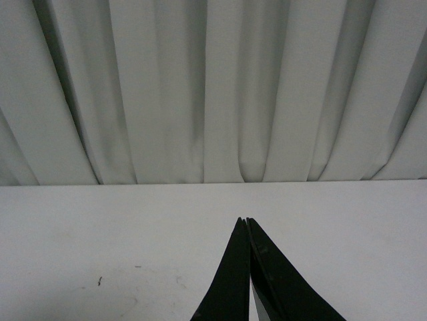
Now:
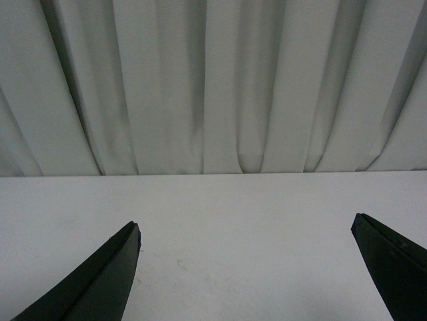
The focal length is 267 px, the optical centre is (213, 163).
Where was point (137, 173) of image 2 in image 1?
[136, 182]
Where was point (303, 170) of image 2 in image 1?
[307, 179]
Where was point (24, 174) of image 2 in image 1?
[19, 183]
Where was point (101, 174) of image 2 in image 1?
[98, 183]
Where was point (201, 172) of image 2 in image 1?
[202, 181]
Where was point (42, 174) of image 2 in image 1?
[38, 183]
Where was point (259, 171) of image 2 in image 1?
[262, 180]
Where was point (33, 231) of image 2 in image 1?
[26, 245]
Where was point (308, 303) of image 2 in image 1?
out of view
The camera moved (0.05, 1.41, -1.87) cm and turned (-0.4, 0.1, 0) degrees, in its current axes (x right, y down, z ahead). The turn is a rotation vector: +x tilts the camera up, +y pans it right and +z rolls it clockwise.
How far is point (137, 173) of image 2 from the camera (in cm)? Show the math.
In image 1: (136, 182)
Lens distortion: small
With the camera's turn undone = (136, 182) rotated by (0.4, -0.1, 0) degrees = (136, 180)
Disparity in y = 180 − 173 = 7 px, too small to triangulate
Depth by eye ≈ 60.5 cm
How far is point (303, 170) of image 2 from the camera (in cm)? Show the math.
In image 1: (307, 179)
Lens distortion: small
With the camera's turn undone = (307, 179) rotated by (0.4, -0.1, 0) degrees = (306, 177)
Disparity in y = 177 − 170 = 7 px, too small to triangulate
Depth by eye ≈ 61.1 cm
